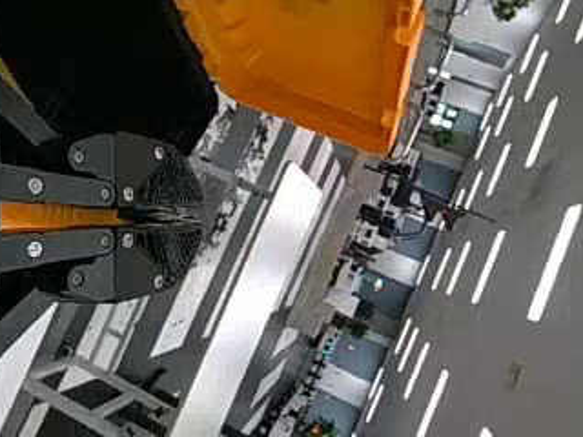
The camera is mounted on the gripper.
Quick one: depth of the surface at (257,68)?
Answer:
0.39 metres.
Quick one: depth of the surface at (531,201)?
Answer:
5.48 metres.
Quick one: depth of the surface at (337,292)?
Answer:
10.40 metres.
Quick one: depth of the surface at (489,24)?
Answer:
9.45 metres.
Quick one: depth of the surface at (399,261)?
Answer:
12.92 metres.
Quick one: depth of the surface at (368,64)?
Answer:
0.31 metres.
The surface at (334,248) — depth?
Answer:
7.56 metres or so.
